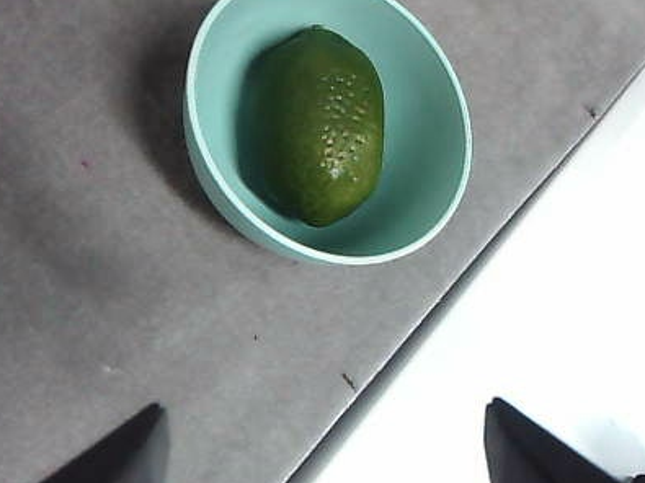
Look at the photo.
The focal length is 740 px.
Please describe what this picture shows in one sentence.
A dark green, avocado-like fruit rests inside a teal bowl on a grey surface, beside a white area.

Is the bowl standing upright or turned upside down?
The bowl is standing upright.

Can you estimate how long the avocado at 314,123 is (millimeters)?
81

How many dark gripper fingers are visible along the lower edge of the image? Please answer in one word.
Two

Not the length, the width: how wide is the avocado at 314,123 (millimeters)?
48

